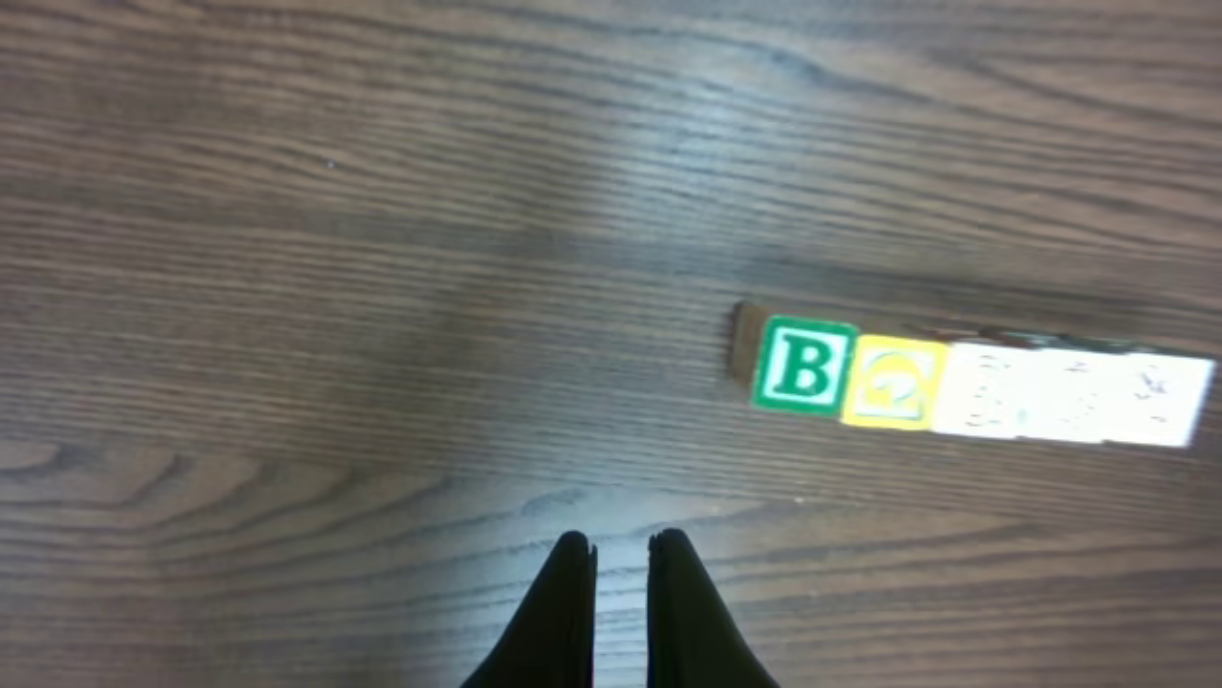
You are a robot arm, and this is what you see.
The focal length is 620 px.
Give your best guess for how wide the wooden block at (982, 390) is.
My estimate is 3.0 centimetres.

From this vantage point, how far off is the wooden block at (982, 390)?
About 19.6 centimetres.

At what distance from the camera does the yellow block at (898, 365) appear?
Maybe 19.4 centimetres.

